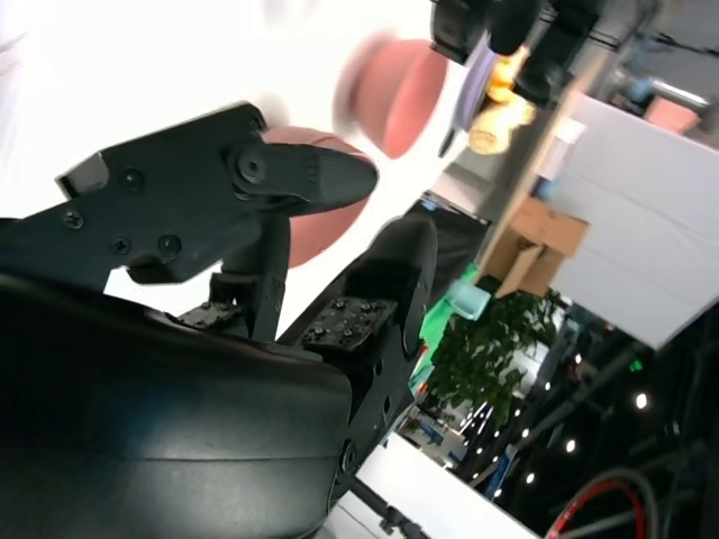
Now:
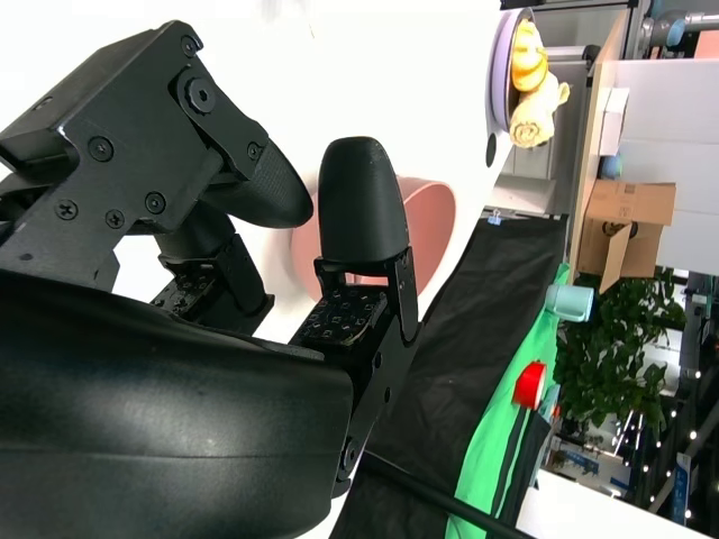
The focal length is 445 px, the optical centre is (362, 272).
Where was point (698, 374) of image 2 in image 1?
[547, 386]
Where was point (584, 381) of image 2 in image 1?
[456, 367]
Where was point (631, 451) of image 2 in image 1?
[473, 434]
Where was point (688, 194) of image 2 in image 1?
[597, 237]
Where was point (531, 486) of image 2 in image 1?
[381, 445]
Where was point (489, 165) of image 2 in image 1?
[441, 155]
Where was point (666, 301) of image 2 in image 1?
[546, 319]
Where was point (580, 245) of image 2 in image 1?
[495, 249]
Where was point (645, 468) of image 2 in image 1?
[479, 450]
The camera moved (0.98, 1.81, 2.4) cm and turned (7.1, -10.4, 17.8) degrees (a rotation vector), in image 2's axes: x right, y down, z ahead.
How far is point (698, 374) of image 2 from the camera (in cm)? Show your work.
Same point in image 1: (547, 386)
Lens distortion: small
Corrected for the turn = (547, 386) rotated by (-7.1, 10.4, -17.8) degrees = (699, 376)
Parallax in y = 376 - 374 = 2 px, too small to triangulate
Depth by eye ~ 372.1 cm
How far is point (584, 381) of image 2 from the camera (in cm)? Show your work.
Same point in image 1: (456, 367)
Lens distortion: small
Corrected for the turn = (456, 367) rotated by (-7.1, 10.4, -17.8) degrees = (585, 384)
Parallax in y = 384 - 381 = 3 px, too small to triangulate
Depth by eye ~ 343.1 cm
